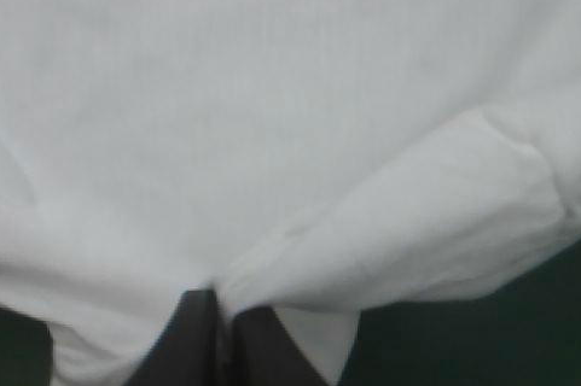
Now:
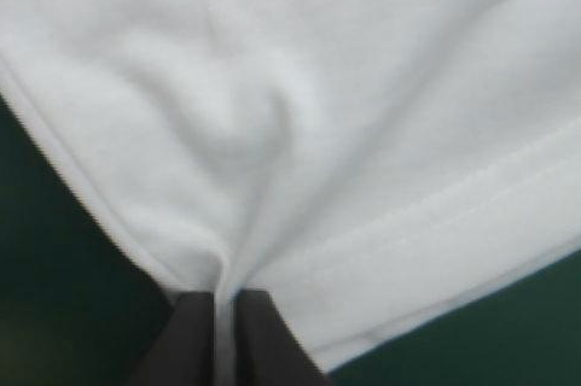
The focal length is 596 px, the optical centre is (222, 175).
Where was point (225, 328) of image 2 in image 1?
moved
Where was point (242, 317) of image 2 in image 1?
on the gripper
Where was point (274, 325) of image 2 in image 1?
on the gripper
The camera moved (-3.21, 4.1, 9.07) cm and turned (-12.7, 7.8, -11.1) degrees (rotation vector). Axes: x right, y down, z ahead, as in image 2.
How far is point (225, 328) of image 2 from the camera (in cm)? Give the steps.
In image 1: it moved, so can't triangulate
Depth by eye ≈ 10.7 cm
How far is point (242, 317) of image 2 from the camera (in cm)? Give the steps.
In image 1: it moves with the camera, so can't triangulate
Depth by eye ≈ 10.3 cm
